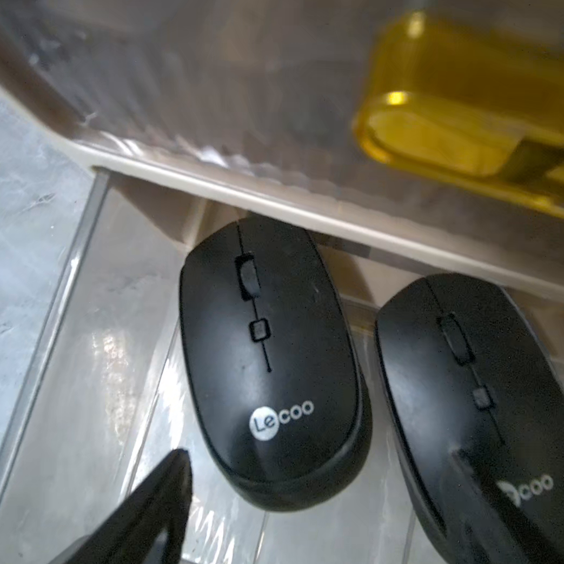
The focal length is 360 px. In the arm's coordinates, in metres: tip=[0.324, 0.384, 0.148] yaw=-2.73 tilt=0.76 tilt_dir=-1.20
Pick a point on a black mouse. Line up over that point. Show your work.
Black mouse: at (282, 406)
Going straight down, the gripper lands at: (314, 457)
Offset right in the image ≈ -0.010 m
Offset up in the image ≈ 0.013 m
Image right, in the arm's axes = (cos(yaw), sin(yaw)) = (cos(-2.73), sin(-2.73)) = (-0.916, -0.400)
Image up, in the arm's axes = (-sin(yaw), cos(yaw)) = (0.400, -0.916)
Move = offset right · image right + offset up · image up = -0.010 · (-0.916, -0.400) + 0.013 · (0.400, -0.916) = (0.014, -0.008) m
Goal = tip + move = (0.324, 0.384) + (0.014, -0.008) = (0.338, 0.376) m
Length of the move = √(0.014² + (-0.008)²) = 0.016 m
Lined up already (within 0.02 m)? 0.016 < 0.02, so yes
